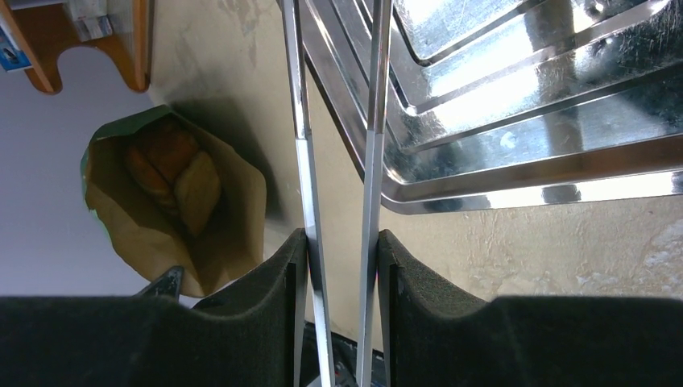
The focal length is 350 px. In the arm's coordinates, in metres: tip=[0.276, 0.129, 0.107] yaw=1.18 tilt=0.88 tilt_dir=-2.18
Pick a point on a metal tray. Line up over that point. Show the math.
Metal tray: at (534, 102)
Going straight down, the gripper lands at: (473, 153)
Gap right in the image ~ 0.021 m
Gap up in the image ~ 0.039 m
Image right, in the arm's axes = (cos(yaw), sin(yaw)) = (cos(1.18), sin(1.18)) = (0.381, 0.925)
Image up, in the arm's axes = (-sin(yaw), cos(yaw)) = (-0.925, 0.381)
Move = gap right * image right + gap up * image up = 0.021 * (0.381, 0.925) + 0.039 * (-0.925, 0.381) = (-0.028, 0.034) m
Goal = tip + move = (0.276, 0.129) + (-0.028, 0.034) = (0.248, 0.163) m
Length of the move = sqrt((-0.028)**2 + 0.034**2) = 0.044 m
Lined up before the move (within 0.02 m)? 0.044 >= 0.02, so no
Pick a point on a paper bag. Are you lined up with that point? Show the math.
Paper bag: at (217, 255)
Going straight down, the gripper lands at: (473, 153)
Gap right in the image ~ -0.268 m
Gap up in the image ~ -0.262 m
Image right, in the arm's axes = (cos(yaw), sin(yaw)) = (cos(1.18), sin(1.18)) = (0.381, 0.925)
Image up, in the arm's axes = (-sin(yaw), cos(yaw)) = (-0.925, 0.381)
Move = gap right * image right + gap up * image up = -0.268 * (0.381, 0.925) + (-0.262) * (-0.925, 0.381) = (0.140, -0.348) m
Goal = tip + move = (0.276, 0.129) + (0.140, -0.348) = (0.416, -0.219) m
Length of the move = sqrt(0.140**2 + (-0.348)**2) = 0.375 m
Lined up (within 0.02 m)? 0.375 >= 0.02, so no
